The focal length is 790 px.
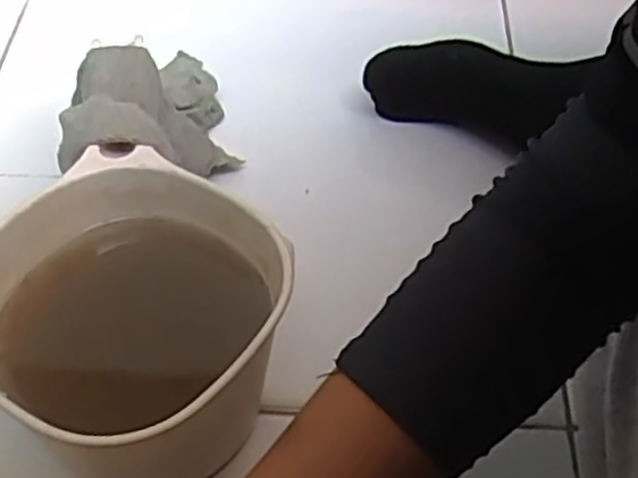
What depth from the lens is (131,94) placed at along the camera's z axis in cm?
43.0

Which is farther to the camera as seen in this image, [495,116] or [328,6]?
[328,6]

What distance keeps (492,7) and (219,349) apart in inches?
16.03

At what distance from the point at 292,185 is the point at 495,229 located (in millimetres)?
243

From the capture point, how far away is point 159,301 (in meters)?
0.447

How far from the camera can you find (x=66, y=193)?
0.397 metres

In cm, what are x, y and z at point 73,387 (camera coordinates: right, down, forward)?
(-13.2, 8.0, 42.2)

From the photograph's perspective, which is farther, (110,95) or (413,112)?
(413,112)

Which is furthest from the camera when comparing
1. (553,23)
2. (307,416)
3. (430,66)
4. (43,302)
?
(553,23)

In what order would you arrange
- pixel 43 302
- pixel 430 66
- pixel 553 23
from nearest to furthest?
pixel 43 302 → pixel 430 66 → pixel 553 23

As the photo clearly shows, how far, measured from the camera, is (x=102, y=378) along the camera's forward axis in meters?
0.430

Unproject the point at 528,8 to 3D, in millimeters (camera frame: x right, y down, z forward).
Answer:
(176, -194, 666)

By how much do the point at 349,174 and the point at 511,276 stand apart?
0.253 meters

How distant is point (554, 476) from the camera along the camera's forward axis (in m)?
0.461

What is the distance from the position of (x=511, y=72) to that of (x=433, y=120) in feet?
0.212

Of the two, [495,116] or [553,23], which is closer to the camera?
[495,116]

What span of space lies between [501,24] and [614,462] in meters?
0.416

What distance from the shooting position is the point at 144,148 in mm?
411

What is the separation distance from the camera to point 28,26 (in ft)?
2.101

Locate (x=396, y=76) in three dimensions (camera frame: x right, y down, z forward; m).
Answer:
(0.054, -0.112, 0.547)

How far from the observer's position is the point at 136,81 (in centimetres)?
44.0

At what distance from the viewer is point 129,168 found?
1.327 ft

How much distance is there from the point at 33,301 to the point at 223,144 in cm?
19.6
